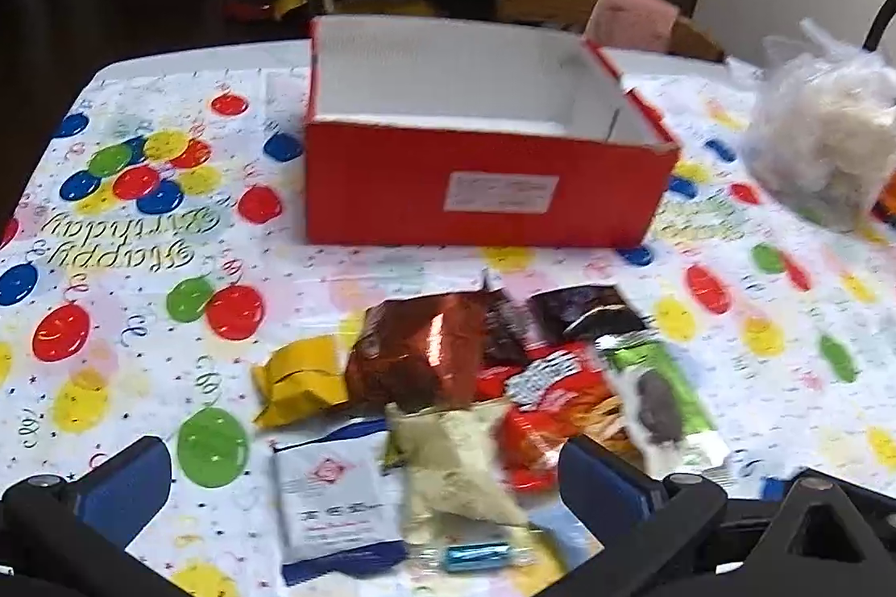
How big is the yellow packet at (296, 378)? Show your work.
True span: about 4.9 cm
Opposite edges: (290, 342), (305, 421)
Span in pixels = sqrt((305 - 290)^2 + (421 - 342)^2) = 80 px
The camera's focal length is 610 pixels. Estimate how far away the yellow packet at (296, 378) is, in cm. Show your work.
Distance = focal length * true span / span in pixels = 610 * 4.9 / 80 = 37.4 cm
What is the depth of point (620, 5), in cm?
93.7
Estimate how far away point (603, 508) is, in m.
0.111
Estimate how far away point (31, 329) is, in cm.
38.7
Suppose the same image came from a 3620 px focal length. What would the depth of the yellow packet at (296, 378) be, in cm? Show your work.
Distance = focal length * true span / span in pixels = 3620 * 4.9 / 80 = 221.7 cm
